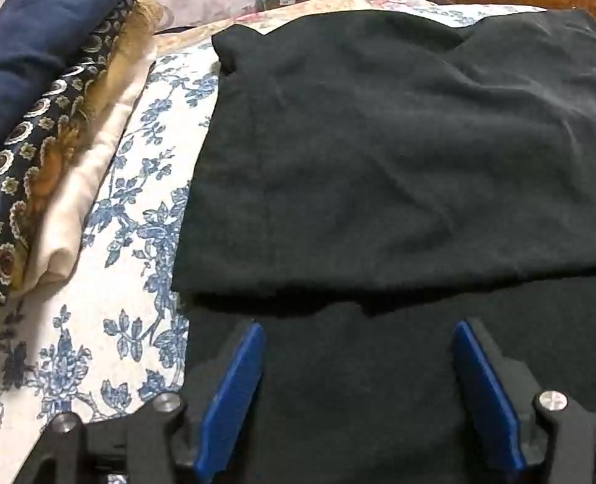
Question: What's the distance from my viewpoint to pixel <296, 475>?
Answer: 9.4 cm

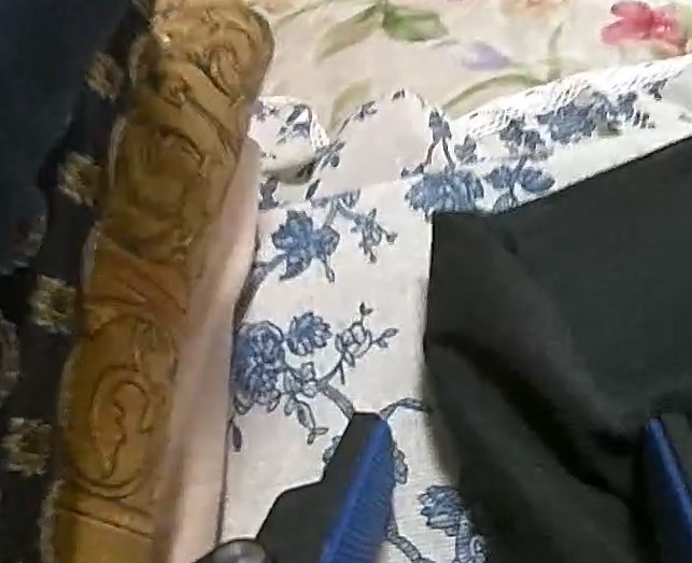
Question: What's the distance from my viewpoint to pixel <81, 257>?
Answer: 10.4 cm

